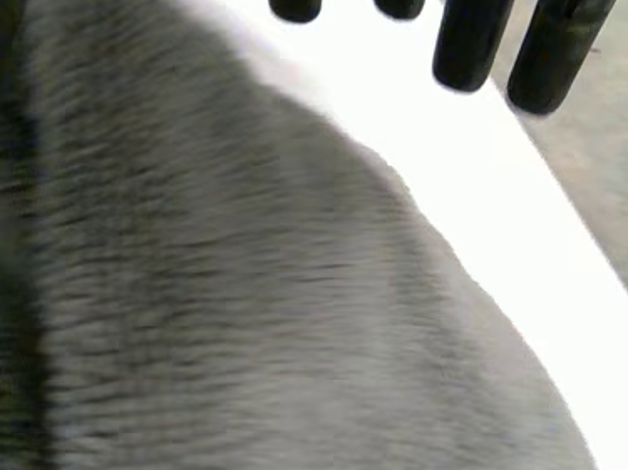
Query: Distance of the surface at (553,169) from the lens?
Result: 71 cm.
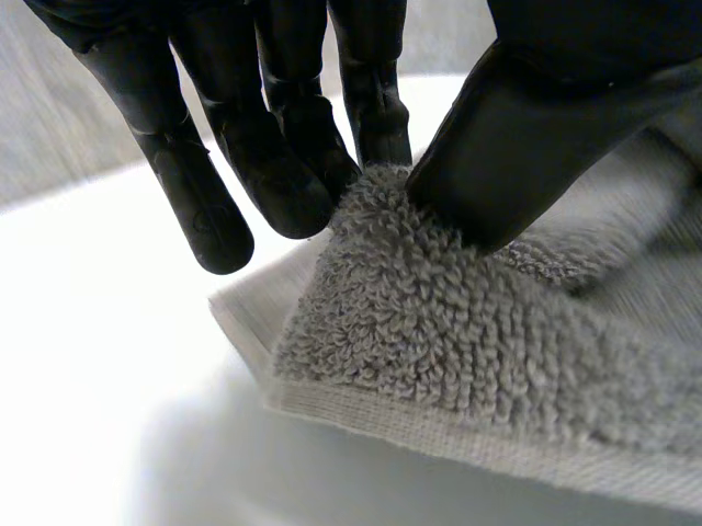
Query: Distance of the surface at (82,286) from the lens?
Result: 31 cm.
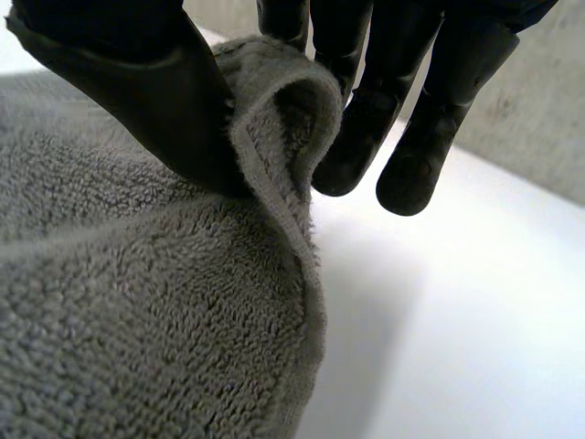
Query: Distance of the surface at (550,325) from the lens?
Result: 23 cm.
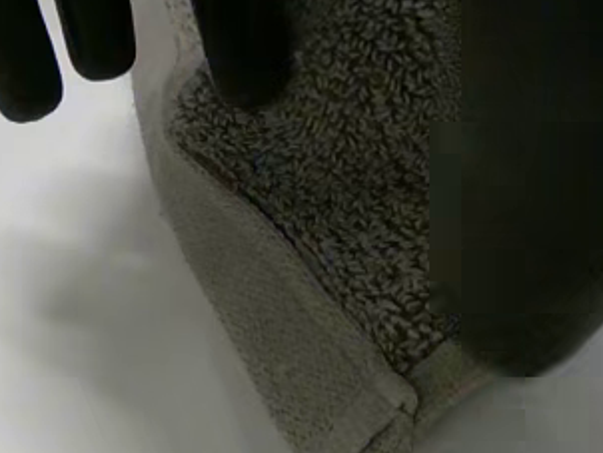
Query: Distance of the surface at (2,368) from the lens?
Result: 18 cm.
